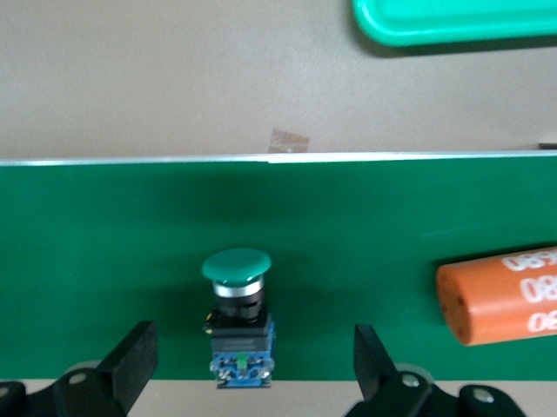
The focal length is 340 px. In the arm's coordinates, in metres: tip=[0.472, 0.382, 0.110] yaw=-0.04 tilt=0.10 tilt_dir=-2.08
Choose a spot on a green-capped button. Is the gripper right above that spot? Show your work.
Green-capped button: at (232, 267)
Spot straight below the gripper: (263, 302)
Error right in the image ≈ -0.018 m
Error up in the image ≈ 0.021 m
Image right, in the arm's axes = (cos(yaw), sin(yaw)) = (cos(-0.04), sin(-0.04)) = (0.999, -0.040)
Image up, in the arm's axes = (-sin(yaw), cos(yaw)) = (0.040, 0.999)
Move = error right · image right + error up · image up = -0.018 · (0.999, -0.040) + 0.021 · (0.040, 0.999) = (-0.017, 0.022) m
Target = tip + move = (0.472, 0.382) + (-0.017, 0.022) = (0.455, 0.404) m
Distance to move = √((-0.017)² + 0.022²) = 0.028 m
Lined up (within 0.02 m)? 0.028 ≥ 0.02, so no
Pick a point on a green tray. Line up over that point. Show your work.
Green tray: at (107, 243)
Spot straight below the gripper: (263, 302)
Error right in the image ≈ -0.098 m
Error up in the image ≈ 0.030 m
Image right, in the arm's axes = (cos(yaw), sin(yaw)) = (cos(-0.04), sin(-0.04)) = (0.999, -0.040)
Image up, in the arm's axes = (-sin(yaw), cos(yaw)) = (0.040, 0.999)
Move = error right · image right + error up · image up = -0.098 · (0.999, -0.040) + 0.030 · (0.040, 0.999) = (-0.097, 0.034) m
Target = tip + move = (0.472, 0.382) + (-0.097, 0.034) = (0.375, 0.416) m
Distance to move = √((-0.097)² + 0.034²) = 0.103 m
Lined up already (within 0.02 m)? 0.103 ≥ 0.02, so no
